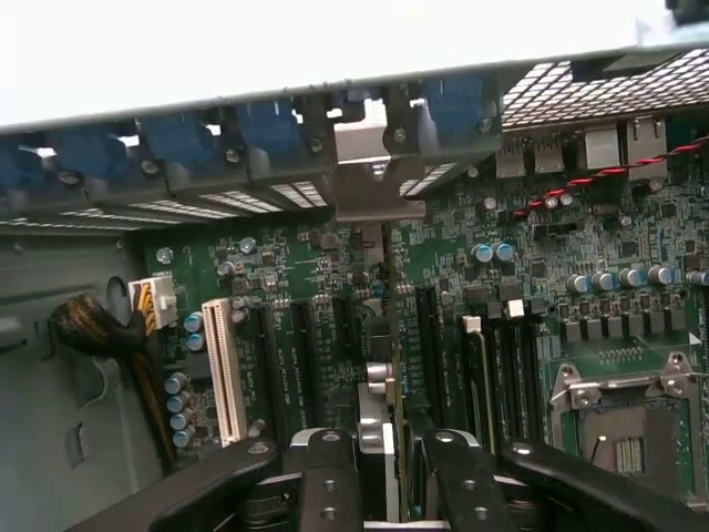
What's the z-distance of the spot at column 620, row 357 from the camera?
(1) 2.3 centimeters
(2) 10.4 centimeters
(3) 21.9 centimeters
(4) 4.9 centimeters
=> (3) 21.9 centimeters
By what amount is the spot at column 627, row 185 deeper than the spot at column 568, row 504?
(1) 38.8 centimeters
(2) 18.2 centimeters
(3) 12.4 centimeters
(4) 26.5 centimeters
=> (3) 12.4 centimeters
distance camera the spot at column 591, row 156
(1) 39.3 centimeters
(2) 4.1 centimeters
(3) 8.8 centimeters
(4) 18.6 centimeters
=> (4) 18.6 centimeters
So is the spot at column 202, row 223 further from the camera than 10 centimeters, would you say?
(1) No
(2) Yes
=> (2) Yes
